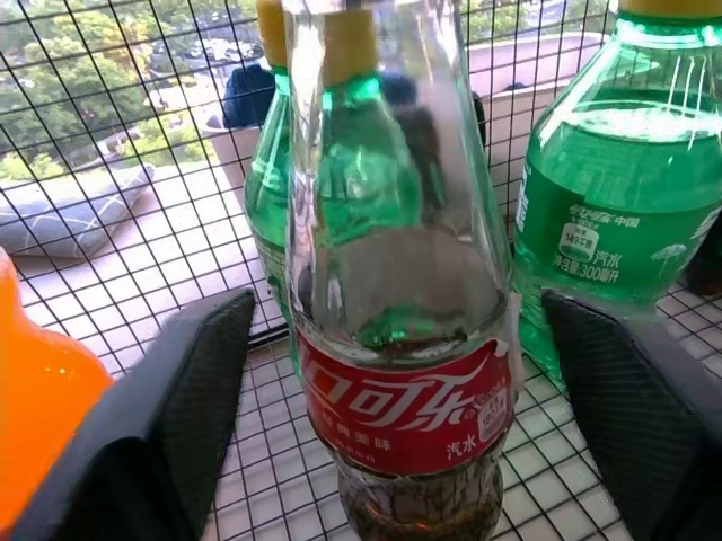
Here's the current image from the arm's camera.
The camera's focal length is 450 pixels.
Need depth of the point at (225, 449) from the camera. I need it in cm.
Around 7.9 cm
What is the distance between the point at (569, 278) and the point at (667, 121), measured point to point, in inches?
Around 2.4 in
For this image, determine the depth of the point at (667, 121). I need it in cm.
Around 13.7 cm
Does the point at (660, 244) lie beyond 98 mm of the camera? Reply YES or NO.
YES
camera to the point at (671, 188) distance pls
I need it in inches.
Around 5.4 in
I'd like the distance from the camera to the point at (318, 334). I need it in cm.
Around 9.2 cm
